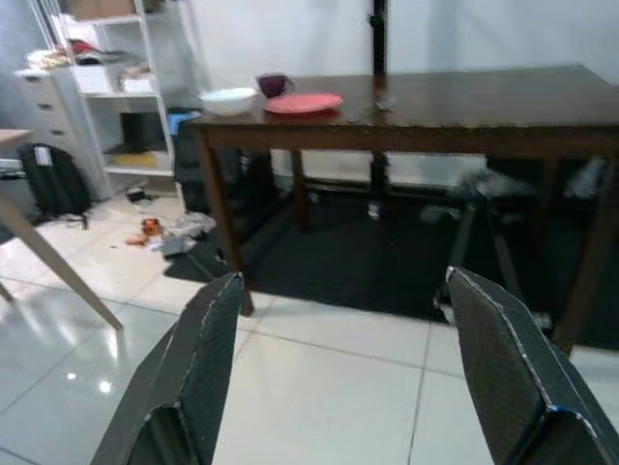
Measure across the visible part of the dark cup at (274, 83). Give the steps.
Physical span: about 9.7 cm
Opposite edges: (260, 88), (289, 79)
Apparent span = sqrt((289 - 260)^2 + (88 - 79)^2) = 30 px
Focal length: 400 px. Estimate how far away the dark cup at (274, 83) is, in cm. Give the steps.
Distance from the camera = focal length * physical span / apparent span = 400 * 9.7 / 30 = 129.3 cm
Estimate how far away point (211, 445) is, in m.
0.08
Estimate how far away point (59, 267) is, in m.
1.18
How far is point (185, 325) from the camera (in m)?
0.08
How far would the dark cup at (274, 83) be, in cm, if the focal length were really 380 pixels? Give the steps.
Distance from the camera = focal length * physical span / apparent span = 380 * 9.7 / 30 = 122.9 cm
